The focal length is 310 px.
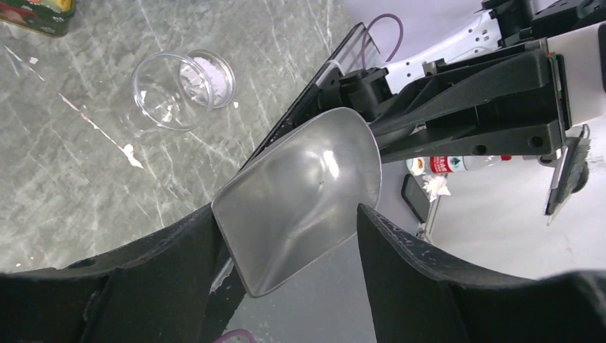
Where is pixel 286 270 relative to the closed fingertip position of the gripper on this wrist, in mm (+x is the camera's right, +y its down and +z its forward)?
(-2, 31, 6)

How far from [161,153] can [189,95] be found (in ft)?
0.311

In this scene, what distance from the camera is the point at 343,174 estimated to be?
210 millimetres

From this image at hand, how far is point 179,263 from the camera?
0.095m

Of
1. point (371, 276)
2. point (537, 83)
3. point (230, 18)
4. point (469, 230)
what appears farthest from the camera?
point (469, 230)

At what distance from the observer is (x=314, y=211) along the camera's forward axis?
0.188 m

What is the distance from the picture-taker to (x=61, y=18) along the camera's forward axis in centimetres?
30.3

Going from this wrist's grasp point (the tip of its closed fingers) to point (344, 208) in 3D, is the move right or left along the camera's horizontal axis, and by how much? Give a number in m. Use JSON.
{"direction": "right", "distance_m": 0.033}

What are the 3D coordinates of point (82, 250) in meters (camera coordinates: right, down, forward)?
(-0.239, 0.084, 0.332)

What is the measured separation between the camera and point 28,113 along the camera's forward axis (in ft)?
1.027

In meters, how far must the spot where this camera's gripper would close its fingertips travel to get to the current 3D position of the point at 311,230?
0.036

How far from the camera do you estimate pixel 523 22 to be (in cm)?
45.6

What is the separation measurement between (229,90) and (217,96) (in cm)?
2.4

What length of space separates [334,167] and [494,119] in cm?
12.0

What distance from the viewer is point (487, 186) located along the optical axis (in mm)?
1057

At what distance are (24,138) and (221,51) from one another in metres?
0.277

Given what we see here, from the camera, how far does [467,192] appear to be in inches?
43.45

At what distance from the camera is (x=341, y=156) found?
0.209 m

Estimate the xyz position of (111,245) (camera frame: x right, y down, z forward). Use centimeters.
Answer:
(-22.0, 8.3, 35.2)

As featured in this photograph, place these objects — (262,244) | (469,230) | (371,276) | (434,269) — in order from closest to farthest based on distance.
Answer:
(434,269) → (371,276) → (262,244) → (469,230)

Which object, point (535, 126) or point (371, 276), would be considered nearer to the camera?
point (371, 276)

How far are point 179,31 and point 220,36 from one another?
0.066m

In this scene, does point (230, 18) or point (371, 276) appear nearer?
point (371, 276)

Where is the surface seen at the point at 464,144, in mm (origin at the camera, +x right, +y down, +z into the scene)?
(115, -20, 217)

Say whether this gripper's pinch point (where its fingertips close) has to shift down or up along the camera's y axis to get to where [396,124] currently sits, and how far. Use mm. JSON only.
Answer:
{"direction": "up", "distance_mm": 52}

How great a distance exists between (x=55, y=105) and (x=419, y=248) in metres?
0.396

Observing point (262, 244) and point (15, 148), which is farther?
point (15, 148)
